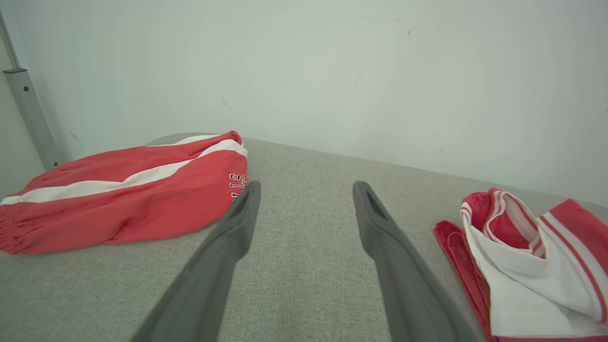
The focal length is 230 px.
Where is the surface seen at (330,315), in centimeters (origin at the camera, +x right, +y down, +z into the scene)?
(2.3, 11.5, 17.6)

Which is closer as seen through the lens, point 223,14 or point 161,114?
point 223,14

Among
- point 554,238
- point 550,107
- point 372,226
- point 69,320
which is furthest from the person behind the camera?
point 550,107

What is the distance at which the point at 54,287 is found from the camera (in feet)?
0.551

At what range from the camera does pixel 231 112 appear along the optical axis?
578 mm

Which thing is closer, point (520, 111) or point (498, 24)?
point (498, 24)

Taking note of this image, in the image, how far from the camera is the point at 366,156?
0.608 meters

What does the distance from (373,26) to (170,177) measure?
0.475m

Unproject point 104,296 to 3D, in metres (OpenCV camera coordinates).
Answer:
(-0.146, 0.099, 0.167)

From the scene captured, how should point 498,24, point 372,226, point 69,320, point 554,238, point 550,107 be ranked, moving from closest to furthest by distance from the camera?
point 372,226
point 69,320
point 554,238
point 498,24
point 550,107

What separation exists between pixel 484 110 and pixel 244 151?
0.570 meters

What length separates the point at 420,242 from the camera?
25.0 centimetres

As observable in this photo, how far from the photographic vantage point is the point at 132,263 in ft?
0.625

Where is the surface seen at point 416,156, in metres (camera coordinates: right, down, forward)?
(0.303, -0.022, 0.600)

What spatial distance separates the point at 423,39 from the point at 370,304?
0.519 meters

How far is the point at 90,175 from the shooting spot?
0.807 feet

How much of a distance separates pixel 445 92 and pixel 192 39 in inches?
23.01

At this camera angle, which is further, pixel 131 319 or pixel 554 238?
pixel 554 238

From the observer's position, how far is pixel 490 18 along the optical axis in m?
0.452

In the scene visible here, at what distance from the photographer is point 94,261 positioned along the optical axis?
0.619 feet

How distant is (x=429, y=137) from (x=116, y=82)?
0.787 meters

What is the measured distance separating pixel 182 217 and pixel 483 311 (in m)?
0.277

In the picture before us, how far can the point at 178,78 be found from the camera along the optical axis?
549mm
